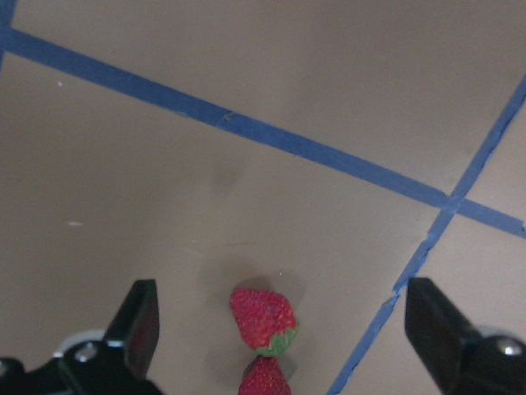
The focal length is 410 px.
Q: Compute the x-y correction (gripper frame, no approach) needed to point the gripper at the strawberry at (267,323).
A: left: 0.4 cm, down: 3.7 cm
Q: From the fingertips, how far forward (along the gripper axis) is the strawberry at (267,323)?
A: about 4.0 cm
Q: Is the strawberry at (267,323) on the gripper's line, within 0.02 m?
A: no
